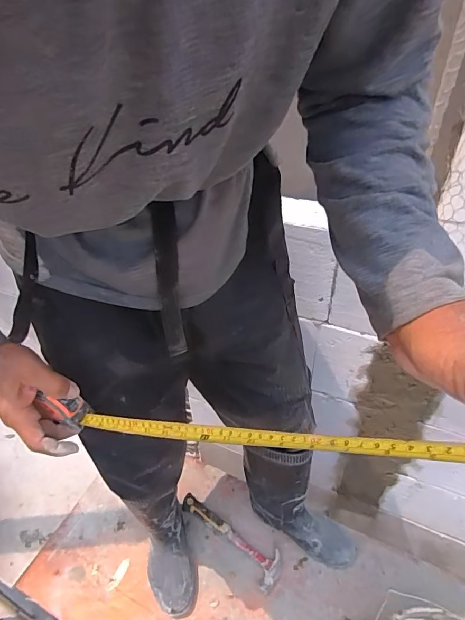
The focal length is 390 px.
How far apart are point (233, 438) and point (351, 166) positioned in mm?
223

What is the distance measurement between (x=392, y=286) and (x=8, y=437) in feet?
4.194

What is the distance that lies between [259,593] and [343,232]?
875 mm

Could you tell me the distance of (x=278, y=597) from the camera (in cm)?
82.4

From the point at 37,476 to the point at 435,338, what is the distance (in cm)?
118.5

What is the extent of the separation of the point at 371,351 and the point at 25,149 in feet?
2.329

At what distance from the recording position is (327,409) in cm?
92.3

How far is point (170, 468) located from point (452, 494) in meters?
0.727

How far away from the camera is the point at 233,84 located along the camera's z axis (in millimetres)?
224

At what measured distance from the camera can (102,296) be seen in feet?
1.524

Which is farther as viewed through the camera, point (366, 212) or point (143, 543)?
point (143, 543)

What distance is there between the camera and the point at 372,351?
0.781 metres

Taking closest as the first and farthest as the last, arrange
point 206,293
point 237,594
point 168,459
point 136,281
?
point 136,281 → point 206,293 → point 168,459 → point 237,594

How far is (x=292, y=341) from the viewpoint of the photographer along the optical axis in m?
0.570

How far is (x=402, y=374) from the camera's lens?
772mm

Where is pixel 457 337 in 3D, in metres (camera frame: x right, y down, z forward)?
(0.117, 0.015, 0.206)

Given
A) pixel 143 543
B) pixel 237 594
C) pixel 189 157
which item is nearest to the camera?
pixel 189 157

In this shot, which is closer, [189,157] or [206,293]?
[189,157]

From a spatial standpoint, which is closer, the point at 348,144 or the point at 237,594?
the point at 348,144

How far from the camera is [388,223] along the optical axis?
0.260 metres

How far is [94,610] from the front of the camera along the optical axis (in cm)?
82.0

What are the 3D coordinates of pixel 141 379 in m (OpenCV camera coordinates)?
(-0.125, 0.097, 0.532)

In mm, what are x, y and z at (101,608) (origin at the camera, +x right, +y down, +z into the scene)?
(-291, 666, 821)
